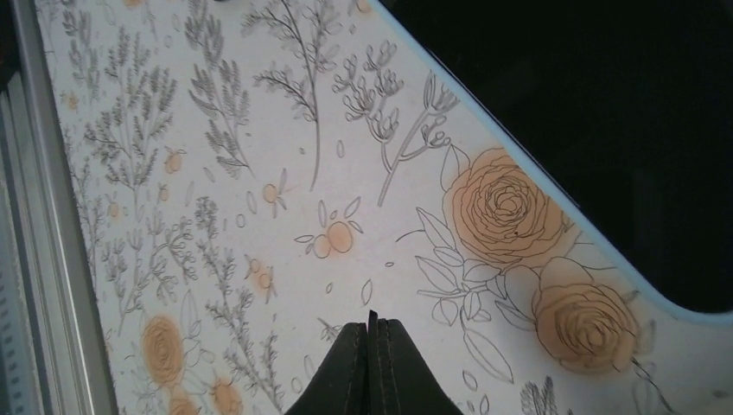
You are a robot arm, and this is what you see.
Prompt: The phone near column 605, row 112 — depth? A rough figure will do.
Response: 4 inches from the camera.

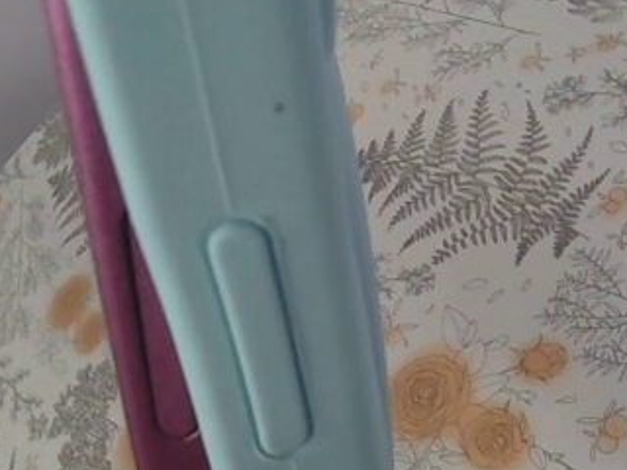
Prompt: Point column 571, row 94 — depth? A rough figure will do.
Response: 16 inches from the camera.

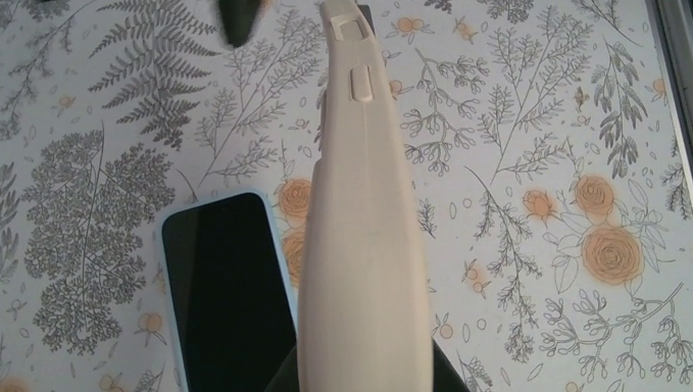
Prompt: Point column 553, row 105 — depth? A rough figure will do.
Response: 12 inches from the camera.

